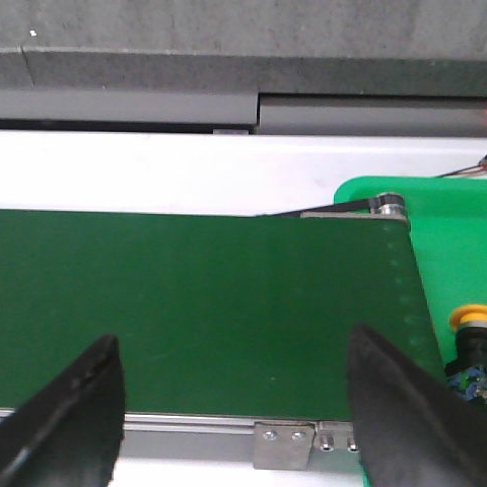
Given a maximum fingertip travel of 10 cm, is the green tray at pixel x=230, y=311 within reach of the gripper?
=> no
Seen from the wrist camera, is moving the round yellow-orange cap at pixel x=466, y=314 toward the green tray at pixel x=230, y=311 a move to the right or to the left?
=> left
